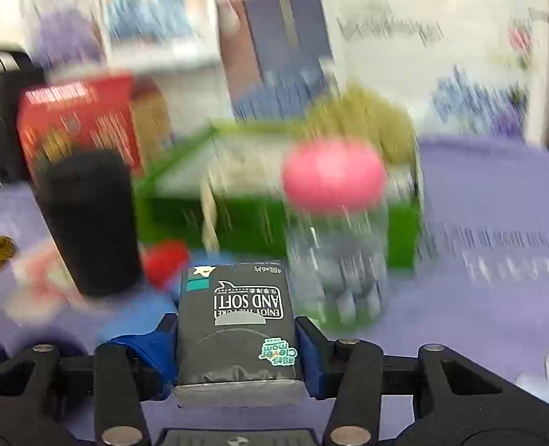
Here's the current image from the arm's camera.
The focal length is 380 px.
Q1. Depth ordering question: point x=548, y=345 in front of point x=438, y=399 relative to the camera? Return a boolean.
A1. False

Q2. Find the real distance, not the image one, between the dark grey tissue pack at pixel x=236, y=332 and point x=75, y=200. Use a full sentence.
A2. A string stretched from the dark grey tissue pack at pixel x=236, y=332 to point x=75, y=200 would measure 204 millimeters.

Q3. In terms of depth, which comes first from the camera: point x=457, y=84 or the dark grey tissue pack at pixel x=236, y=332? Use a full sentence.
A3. Measured from the camera, the closer of point x=457, y=84 and the dark grey tissue pack at pixel x=236, y=332 is the dark grey tissue pack at pixel x=236, y=332.

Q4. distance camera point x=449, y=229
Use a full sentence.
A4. Seen from the camera, point x=449, y=229 lies at a depth of 374 millimeters.

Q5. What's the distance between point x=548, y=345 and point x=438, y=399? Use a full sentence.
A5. The 3D distance between point x=548, y=345 and point x=438, y=399 comes to 243 millimeters.

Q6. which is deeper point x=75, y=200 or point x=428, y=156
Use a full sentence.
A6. When point x=75, y=200 and point x=428, y=156 are compared by camera distance, the farther is point x=428, y=156.

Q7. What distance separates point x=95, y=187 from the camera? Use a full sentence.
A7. Looking through the camera, point x=95, y=187 is about 268 millimeters away.

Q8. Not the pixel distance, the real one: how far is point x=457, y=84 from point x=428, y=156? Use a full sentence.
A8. In the real scene, point x=457, y=84 and point x=428, y=156 are separated by 122 millimeters, point to point.

